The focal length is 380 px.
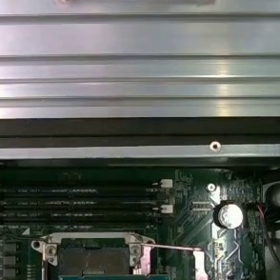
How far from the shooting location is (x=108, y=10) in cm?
36.4

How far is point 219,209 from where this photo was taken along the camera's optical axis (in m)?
0.318

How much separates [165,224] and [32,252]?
0.371 feet

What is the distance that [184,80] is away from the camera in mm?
361

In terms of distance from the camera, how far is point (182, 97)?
0.358 meters

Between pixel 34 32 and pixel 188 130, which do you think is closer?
pixel 188 130

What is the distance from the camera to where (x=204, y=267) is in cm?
31.3

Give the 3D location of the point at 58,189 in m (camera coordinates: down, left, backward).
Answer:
(0.042, 0.068, -0.309)

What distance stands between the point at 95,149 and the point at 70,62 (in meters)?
0.203

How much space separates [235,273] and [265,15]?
23.8 cm

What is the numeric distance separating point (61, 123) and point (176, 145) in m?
0.053

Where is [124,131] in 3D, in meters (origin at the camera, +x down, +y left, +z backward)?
(-0.003, 0.007, -0.172)

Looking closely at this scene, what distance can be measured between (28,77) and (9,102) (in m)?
0.030

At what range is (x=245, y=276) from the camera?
31.6 cm

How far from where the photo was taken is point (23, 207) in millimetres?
303

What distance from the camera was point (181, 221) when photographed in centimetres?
31.7

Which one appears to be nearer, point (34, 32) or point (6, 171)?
point (6, 171)

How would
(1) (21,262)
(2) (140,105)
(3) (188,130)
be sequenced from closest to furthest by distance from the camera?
(3) (188,130), (1) (21,262), (2) (140,105)

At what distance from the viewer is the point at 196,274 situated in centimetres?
31.1

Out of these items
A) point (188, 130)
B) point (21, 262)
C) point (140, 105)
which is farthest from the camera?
point (140, 105)

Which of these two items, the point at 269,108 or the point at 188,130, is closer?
the point at 188,130

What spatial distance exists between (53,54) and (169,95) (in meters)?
0.114

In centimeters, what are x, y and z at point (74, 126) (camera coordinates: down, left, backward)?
(-0.6, 3.0, -17.0)
